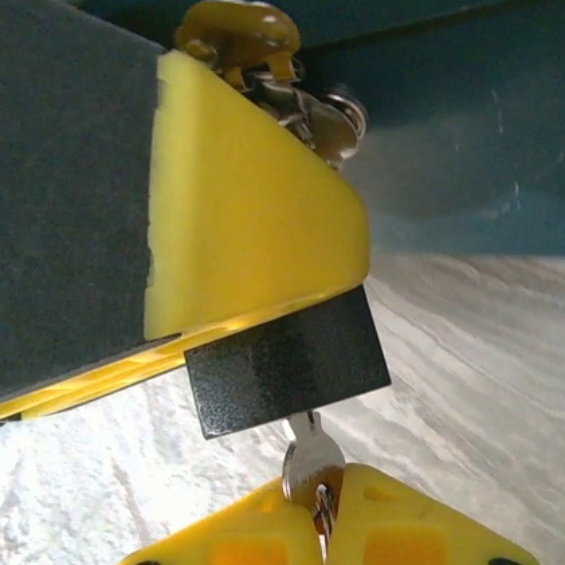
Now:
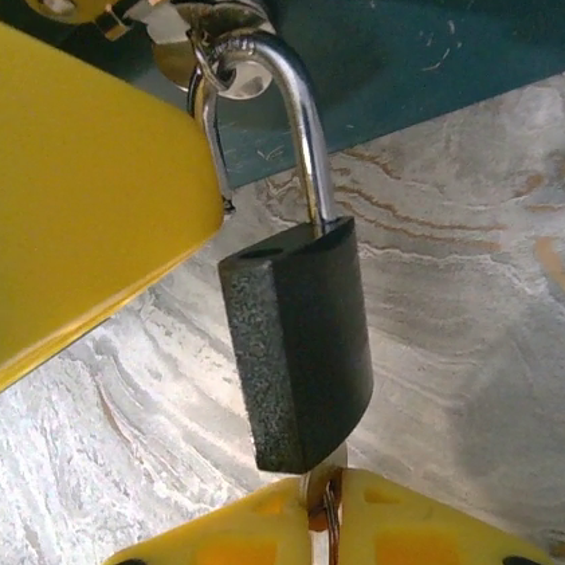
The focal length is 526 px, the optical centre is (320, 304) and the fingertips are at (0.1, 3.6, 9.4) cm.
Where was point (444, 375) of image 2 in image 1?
[553, 391]
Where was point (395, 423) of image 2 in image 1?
[504, 422]
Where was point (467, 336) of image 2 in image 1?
out of view
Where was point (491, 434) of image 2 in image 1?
out of view
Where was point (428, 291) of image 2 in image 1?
[547, 324]
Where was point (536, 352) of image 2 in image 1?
out of view
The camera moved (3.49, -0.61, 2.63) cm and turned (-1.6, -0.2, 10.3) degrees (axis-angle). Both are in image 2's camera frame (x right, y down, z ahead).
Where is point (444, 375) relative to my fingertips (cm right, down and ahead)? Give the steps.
Match in image 1: (553, 391)
Lens distortion: small
Corrected for the turn = (553, 391) rotated by (1.6, 0.2, -10.3) degrees = (565, 333)
Disparity in x = 565 - 444 = 121 px
Pixels from centre = 565 - 320 = 245 px
Depth = (focal length · move right - pixels from centre · move ahead) / disparity = (526 · 3.49 - 245 · 2.63) / 121 = (1835.74 - 644.35) / 121 = 1191.39 / 121 = 9.8 cm
Right of the camera = (x - centre x) · depth / focal length = (444 - 320) · 9.8 / 526 = 2.3 cm
Down from the camera = (y - centre y) · depth / focal length = (375 - 304) · 9.8 / 526 = 1.3 cm
Offset = (right, down, depth) - fingertips = (2.3, 1.3, 9.8) - (0.1, 3.6, 9.4) = (2.2, -2.3, 0.4) cm
Is that point where the fingertips would close? maybe
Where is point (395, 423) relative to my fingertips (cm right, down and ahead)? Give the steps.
Match in image 1: (504, 422)
Lens distortion: small
Corrected for the turn = (504, 422) rotated by (1.6, 0.2, -10.3) degrees = (522, 372)
Disparity in x = 522 - 395 = 127 px
Pixels from centre = 522 - 320 = 202 px
Depth = (focal length · move right - pixels from centre · move ahead) / disparity = (526 · 3.49 - 202 · 2.63) / 127 = (1835.74 - 531.26) / 127 = 1304.48 / 127 = 10.3 cm
Right of the camera = (x - centre x) · depth / focal length = (395 - 320) · 10.3 / 526 = 1.5 cm
Down from the camera = (y - centre y) · depth / focal length = (423 - 304) · 10.3 / 526 = 2.3 cm
Offset = (right, down, depth) - fingertips = (1.5, 2.3, 10.3) - (0.1, 3.6, 9.4) = (1.4, -1.3, 0.9) cm
Is that point where the fingertips would close? maybe
